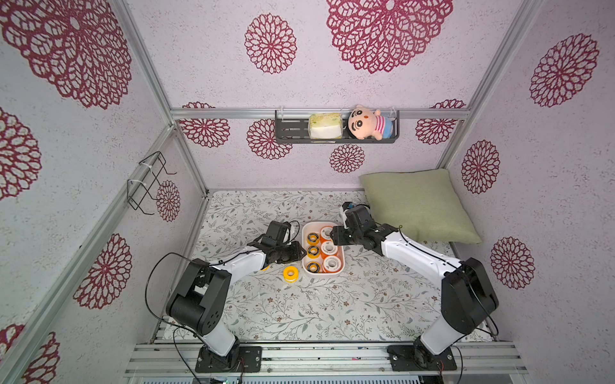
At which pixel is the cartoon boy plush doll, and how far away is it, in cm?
(362, 123), 85.9 cm
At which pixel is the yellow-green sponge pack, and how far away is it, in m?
(321, 126), 0.924 m
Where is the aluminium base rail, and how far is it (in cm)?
(478, 356), 77.3 cm
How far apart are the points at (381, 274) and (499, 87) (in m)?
0.797
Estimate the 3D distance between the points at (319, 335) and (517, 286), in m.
0.663
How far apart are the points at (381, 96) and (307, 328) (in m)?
0.902
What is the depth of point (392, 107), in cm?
93.8
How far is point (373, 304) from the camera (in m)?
0.871
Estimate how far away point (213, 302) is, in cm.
46.0
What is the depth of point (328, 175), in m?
1.225
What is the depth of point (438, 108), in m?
0.966
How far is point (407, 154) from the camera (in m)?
1.136
